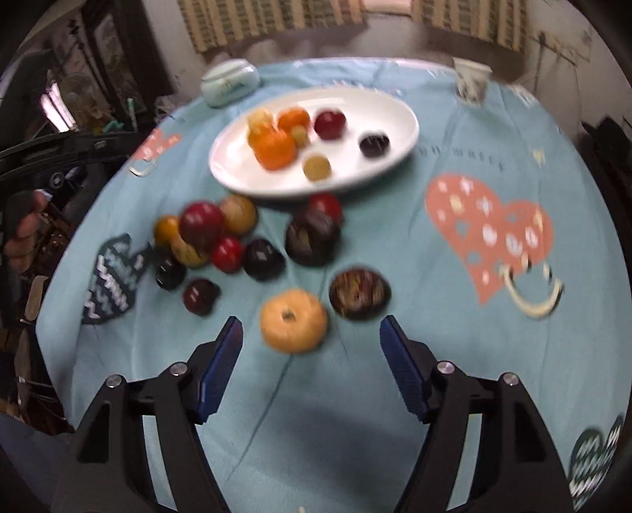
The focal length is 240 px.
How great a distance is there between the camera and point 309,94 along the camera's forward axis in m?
0.320

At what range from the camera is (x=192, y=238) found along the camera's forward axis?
0.174 m

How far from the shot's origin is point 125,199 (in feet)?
1.005

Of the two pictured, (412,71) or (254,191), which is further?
(412,71)

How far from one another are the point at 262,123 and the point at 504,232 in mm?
293

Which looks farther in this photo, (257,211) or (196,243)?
(257,211)

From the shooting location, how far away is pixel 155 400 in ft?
0.176

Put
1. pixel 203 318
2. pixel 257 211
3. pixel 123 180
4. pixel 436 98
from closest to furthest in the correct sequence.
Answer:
pixel 203 318
pixel 257 211
pixel 436 98
pixel 123 180

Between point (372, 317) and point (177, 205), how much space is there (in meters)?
0.265

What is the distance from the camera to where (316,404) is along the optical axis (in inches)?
5.59

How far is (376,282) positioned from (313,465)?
0.135 meters

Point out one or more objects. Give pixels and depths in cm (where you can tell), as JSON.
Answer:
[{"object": "lidded ceramic jar", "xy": [228, 81], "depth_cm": 37.7}, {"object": "paper cup", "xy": [469, 83], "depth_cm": 26.3}, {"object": "pale orange fruit", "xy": [294, 320], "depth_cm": 14.8}, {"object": "white plate", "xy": [233, 173]}]

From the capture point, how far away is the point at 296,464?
119 mm

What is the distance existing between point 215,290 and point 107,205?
0.348 metres

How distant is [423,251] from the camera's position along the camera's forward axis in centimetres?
18.4

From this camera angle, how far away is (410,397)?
0.073 meters

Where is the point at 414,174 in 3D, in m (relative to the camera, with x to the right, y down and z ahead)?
(0.106, -0.087, 0.228)

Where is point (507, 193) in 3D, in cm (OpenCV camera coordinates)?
(20.9, -6.9, 19.3)
